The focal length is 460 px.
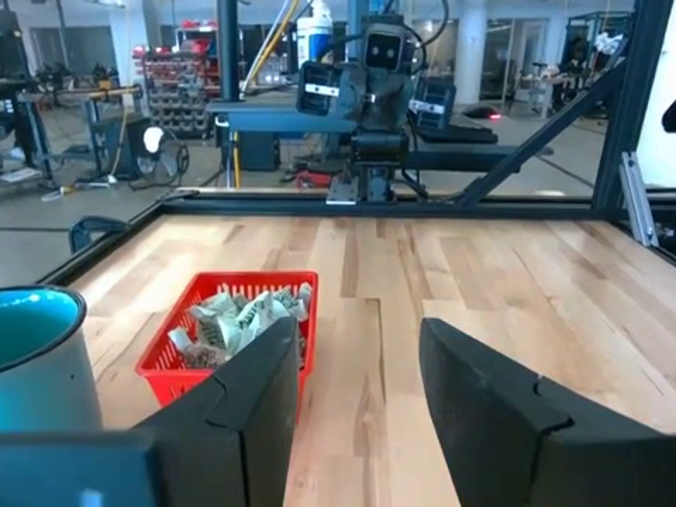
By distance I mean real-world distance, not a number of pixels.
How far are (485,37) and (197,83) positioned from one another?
6.778 ft

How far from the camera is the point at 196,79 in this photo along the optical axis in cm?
342.2

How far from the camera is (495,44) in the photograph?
296.7 centimetres

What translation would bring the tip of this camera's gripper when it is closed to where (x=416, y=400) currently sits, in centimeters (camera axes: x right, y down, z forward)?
(4.2, 7.0, 17.1)

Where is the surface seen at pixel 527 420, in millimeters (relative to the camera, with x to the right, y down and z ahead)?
(26, 23, 63)

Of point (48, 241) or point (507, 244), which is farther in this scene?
point (48, 241)

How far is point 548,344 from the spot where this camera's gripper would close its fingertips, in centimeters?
29.5

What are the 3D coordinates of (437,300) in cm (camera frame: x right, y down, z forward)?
(8.6, 4.1, 40.3)

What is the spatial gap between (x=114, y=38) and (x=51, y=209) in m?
1.582

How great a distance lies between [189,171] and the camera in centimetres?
323.9

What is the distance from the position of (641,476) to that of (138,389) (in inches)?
12.94

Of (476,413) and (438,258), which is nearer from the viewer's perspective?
(476,413)

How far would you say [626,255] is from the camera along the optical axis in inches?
19.52

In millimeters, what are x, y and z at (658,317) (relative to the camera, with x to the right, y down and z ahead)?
(272, 55, 395)

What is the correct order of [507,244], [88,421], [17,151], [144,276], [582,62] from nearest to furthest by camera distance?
[88,421] < [144,276] < [507,244] < [582,62] < [17,151]

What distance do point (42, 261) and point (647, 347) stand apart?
2411 mm

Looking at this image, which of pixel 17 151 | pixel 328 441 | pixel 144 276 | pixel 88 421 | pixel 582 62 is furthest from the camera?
pixel 17 151

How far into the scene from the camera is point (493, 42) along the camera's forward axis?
2.963 meters

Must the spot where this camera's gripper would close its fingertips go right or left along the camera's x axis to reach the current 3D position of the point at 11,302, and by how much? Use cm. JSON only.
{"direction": "left", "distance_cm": 22.5}

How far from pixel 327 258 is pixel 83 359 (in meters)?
0.255

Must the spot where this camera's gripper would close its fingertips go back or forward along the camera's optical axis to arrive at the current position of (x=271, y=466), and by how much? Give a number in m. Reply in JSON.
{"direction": "back", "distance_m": 0.037}

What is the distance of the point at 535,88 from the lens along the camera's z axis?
3023mm

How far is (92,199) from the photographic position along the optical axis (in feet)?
9.384

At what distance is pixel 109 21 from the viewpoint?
3.431m

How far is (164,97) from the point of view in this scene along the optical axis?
348.4cm

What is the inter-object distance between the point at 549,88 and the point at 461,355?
3.377 m
